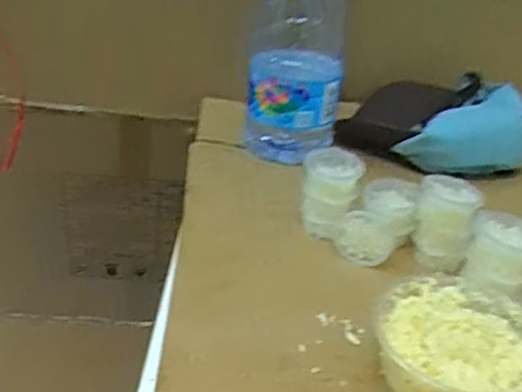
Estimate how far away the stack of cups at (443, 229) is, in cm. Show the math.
Edges: (447, 175), (448, 271)
Actual size ≈ 8.2 cm
Apparent size = √((448 - 447)² + (271 - 175)²) = 96 px
Focal length ≈ 620 px
Distance from the camera = focal length · actual size / apparent size = 620 · 8.2 / 96 = 53.0 cm
